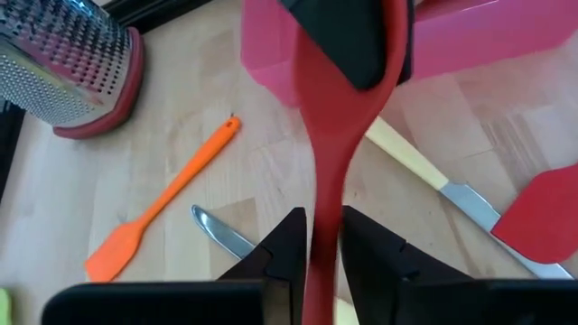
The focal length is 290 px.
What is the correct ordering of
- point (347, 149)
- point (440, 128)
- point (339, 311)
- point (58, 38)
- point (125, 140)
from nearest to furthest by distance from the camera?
1. point (347, 149)
2. point (339, 311)
3. point (440, 128)
4. point (58, 38)
5. point (125, 140)

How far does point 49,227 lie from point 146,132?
153mm

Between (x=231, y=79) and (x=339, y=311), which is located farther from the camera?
(x=231, y=79)

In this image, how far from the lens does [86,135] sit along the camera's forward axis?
13.23 inches

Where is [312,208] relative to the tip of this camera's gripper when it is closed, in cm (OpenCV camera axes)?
(0.7, 1.6, 12.3)

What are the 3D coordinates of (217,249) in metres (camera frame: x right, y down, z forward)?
(-0.063, 0.071, 0.247)

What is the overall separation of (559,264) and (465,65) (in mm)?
150

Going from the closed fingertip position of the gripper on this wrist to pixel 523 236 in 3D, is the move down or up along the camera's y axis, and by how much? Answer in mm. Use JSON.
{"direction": "down", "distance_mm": 24}

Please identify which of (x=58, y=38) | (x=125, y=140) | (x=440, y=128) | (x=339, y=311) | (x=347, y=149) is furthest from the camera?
(x=125, y=140)

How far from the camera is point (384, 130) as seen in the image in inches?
8.99

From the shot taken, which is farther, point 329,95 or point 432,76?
point 432,76

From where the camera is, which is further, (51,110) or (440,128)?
(51,110)

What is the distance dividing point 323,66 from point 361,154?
5.61 inches

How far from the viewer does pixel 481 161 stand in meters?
0.20

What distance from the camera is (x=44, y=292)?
0.959 feet

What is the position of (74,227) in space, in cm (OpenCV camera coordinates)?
(-23.3, 6.7, 31.1)

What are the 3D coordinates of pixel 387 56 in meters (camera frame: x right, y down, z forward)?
(0.027, -0.031, 0.082)

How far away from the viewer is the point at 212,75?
32.5 cm

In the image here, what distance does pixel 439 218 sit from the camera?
199 millimetres

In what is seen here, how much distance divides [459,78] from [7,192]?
52.6cm

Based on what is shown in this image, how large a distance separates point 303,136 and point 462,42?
13.7 centimetres

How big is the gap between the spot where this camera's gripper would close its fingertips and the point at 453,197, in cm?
13.5

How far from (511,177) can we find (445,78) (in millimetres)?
90

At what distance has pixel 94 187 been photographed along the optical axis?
0.32 m

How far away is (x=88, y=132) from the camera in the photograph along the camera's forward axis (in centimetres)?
33.0

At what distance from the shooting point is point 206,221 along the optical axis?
0.845 ft

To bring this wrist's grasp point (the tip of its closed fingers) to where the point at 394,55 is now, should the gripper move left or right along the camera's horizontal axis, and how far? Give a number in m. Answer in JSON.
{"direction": "right", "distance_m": 0.019}
